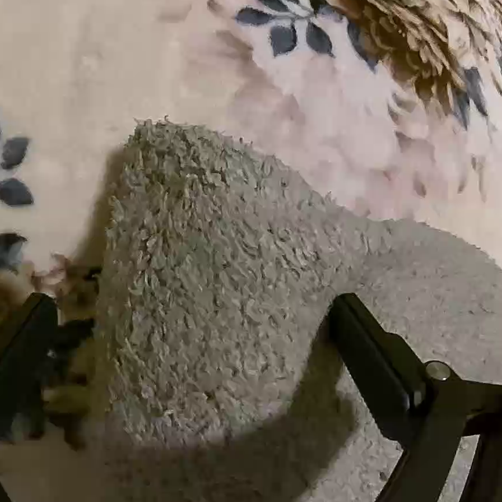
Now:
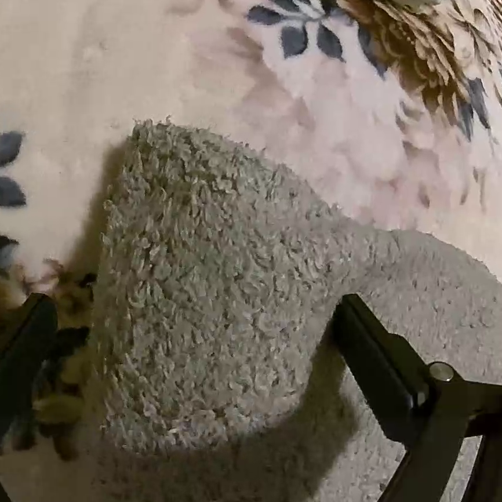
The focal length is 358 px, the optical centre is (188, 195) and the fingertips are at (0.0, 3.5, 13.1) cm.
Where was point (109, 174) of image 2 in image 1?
[111, 173]
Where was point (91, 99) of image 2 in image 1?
[91, 103]
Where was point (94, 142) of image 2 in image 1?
[95, 143]
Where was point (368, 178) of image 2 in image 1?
[362, 170]
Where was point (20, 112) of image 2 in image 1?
[25, 118]
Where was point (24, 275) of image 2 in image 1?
[33, 270]
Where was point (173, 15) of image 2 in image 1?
[164, 22]
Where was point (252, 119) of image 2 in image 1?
[243, 117]
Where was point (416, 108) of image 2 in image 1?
[409, 99]
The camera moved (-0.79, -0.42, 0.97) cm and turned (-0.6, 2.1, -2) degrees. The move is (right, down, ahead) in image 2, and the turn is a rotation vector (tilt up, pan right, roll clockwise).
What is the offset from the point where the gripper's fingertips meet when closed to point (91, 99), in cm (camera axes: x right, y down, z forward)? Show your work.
Match in image 1: (91, 103)
Lens distortion: small
Without the rotation = (91, 103) rotated by (0.6, -2.1, 2) degrees = (80, 94)
Shift in x = 80 - 91 = -11 px
Pixels from centre = 80 - 188 = -108 px
Depth = (focal length · move right - pixels from centre · move ahead) / shift = (358 · (-0.79) - (-108) · 0.97) / (-11) = (-282.82 - (-104.76)) / (-11) = -178.06 / (-11) = 16.2 cm
Right of the camera ≈ -4.6 cm
Down from the camera ≈ -4.6 cm
Offset = (right, down, depth) - fingertips = (-4.6, -4.6, 16.2) - (0.0, 3.5, 13.1) = (-4.6, -8.1, 3.1) cm
Is that point where the fingertips would close? no
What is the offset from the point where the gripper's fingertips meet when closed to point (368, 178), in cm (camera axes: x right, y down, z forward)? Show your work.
Match in image 1: (362, 170)
Lens distortion: too large to triangulate
Depth by eye ≈ 18.9 cm
Right of the camera ≈ 10.5 cm
Down from the camera ≈ -1.0 cm
Offset = (right, down, depth) - fingertips = (10.5, -1.0, 18.9) - (0.0, 3.5, 13.1) = (10.5, -4.5, 5.8) cm
Is that point where the fingertips would close? no
